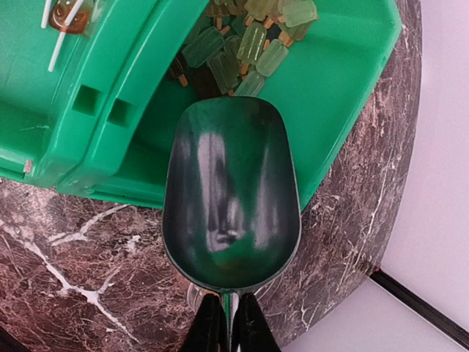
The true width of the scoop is 5.7 cm.
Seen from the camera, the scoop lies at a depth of 10.0 cm.
